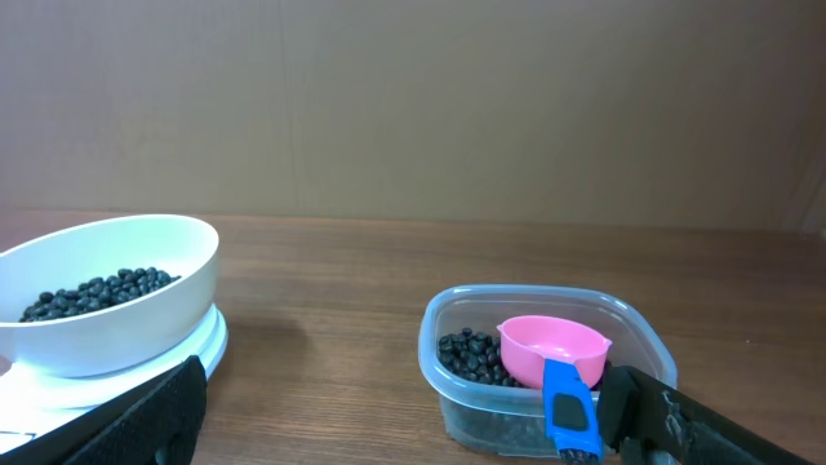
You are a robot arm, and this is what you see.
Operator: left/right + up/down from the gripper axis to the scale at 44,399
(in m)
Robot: 0.248 meters to the left and 0.150 meters down
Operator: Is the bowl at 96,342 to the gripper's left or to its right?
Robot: left
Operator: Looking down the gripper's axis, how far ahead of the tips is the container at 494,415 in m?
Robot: approximately 0.114 meters
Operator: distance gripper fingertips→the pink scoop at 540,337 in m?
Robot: approximately 0.248 meters
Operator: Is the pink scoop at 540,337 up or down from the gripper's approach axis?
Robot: down
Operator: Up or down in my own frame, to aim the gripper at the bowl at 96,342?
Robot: down
